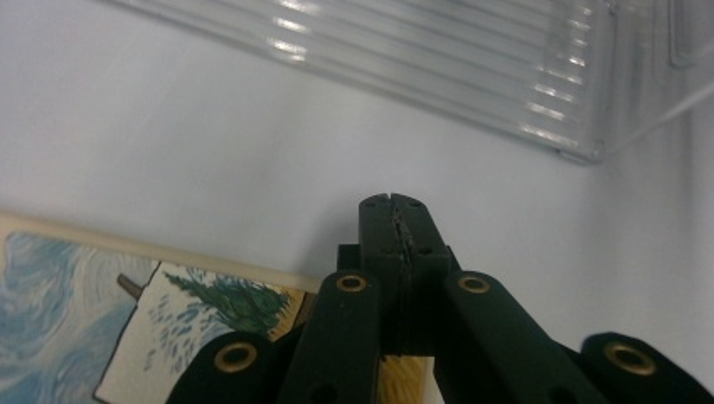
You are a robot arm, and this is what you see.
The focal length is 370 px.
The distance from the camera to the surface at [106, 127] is 12.5 cm.
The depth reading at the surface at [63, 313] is 10.4 cm.
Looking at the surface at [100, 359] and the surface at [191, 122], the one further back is the surface at [191, 122].
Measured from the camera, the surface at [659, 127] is 14.8 cm away.
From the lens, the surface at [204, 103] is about 13.1 cm away.
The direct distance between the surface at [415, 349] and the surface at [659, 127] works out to 14.4 cm.
